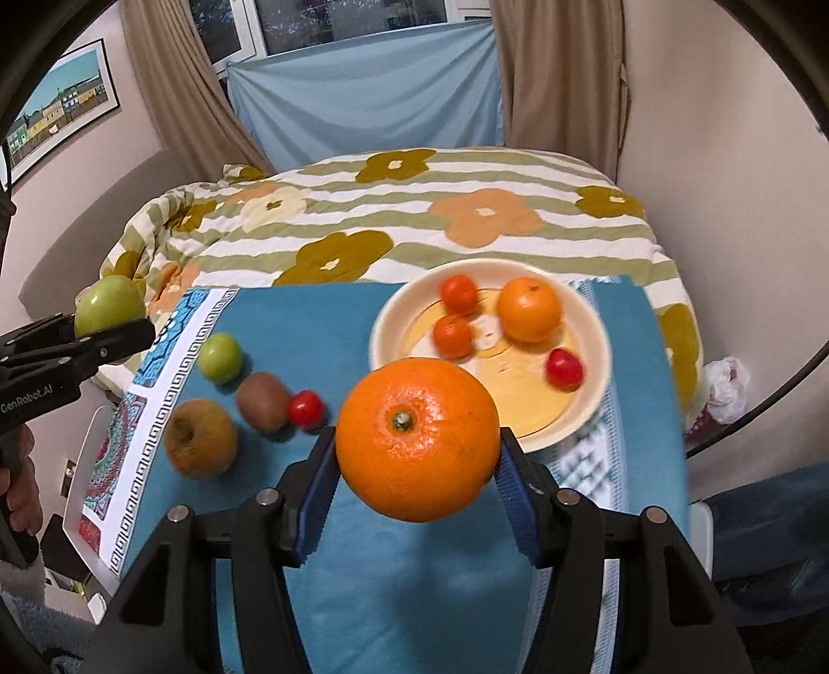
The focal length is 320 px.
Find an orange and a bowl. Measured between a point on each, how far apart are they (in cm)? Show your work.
Orange: pixel (417, 438), depth ≈ 8.7 cm
Bowl: pixel (595, 393), depth ≈ 20.8 cm
Difference in the image plane ≈ 13.3 cm
Depth difference = 20.8 - 8.7 = 12.1 cm
Total distance = √(difference in the image plane² + depth difference²) = √(13.3² + 12.1²) = 18.0 cm
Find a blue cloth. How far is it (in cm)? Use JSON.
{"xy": [414, 595], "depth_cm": 17.2}
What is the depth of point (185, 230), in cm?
90.1
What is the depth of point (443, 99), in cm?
107.5
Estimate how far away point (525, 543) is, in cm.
6.8
